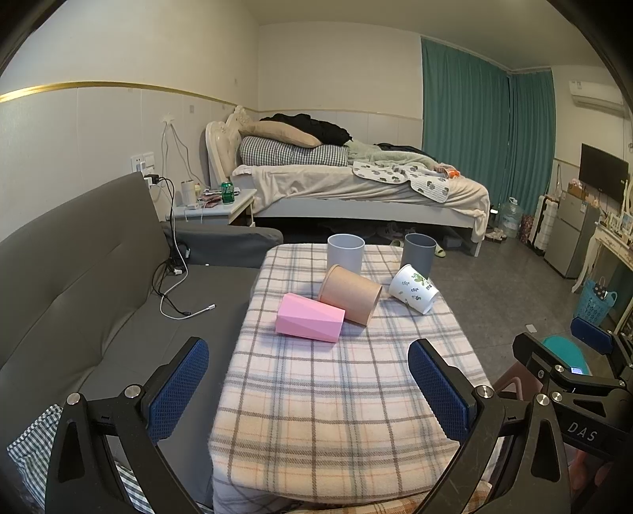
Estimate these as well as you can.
The Euclidean distance from the nightstand at [217, 209] to the tan cup at [350, 293] measures 98.1 cm.
Measured from the camera, the dark grey cup at [420, 250] is 44.9 cm away.
The surface at [490, 267] sits 157.0 cm from the camera.
From the white leaf-print cup at [414, 289] to the dark grey cup at [420, 250] it is 9.1 cm.
Measured from the camera, the closer of the light grey cup at [345, 253] and the tan cup at [350, 293] is the tan cup.
